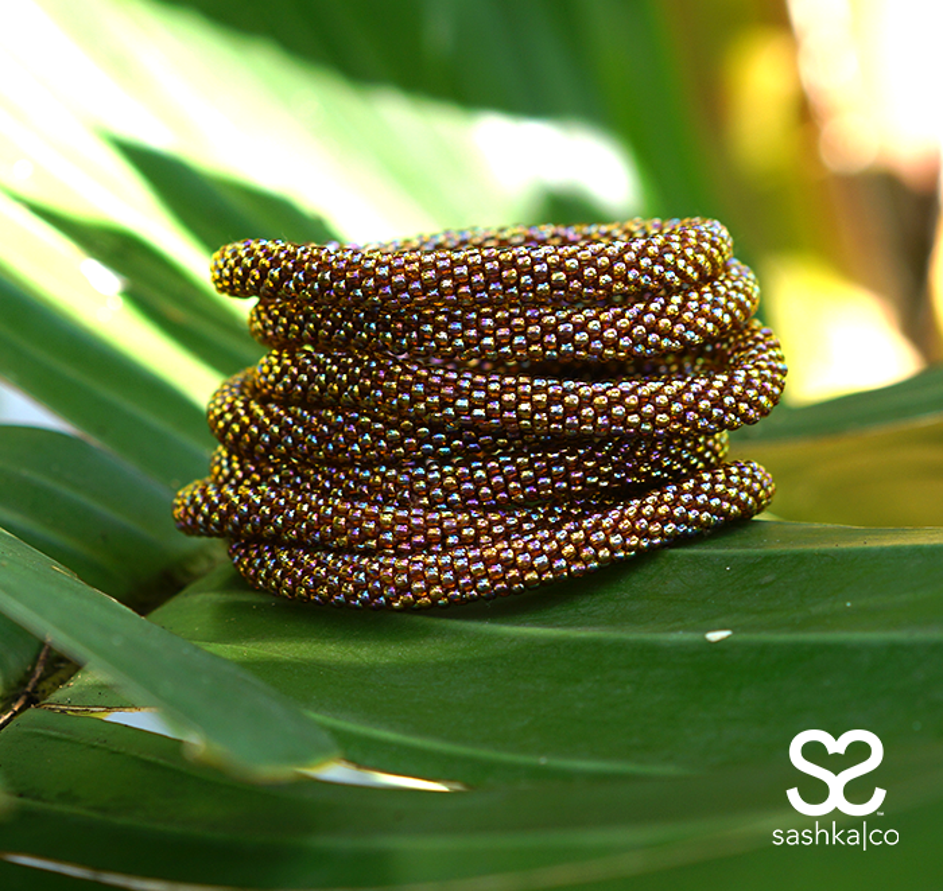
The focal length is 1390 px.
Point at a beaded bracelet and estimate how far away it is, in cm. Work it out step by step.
Pixel: (481, 408)
Endpoints: (179, 494), (777, 349)
Span in the image = √((777 - 179)² + (494 - 349)²) = 615 px
Actual span ≈ 7.8 cm
Distance from the camera = focal length · actual span / span in the image = 1390 · 7.8 / 615 = 17.6 cm
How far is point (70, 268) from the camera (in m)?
0.227
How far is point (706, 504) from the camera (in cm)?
17.5
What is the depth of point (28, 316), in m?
0.220
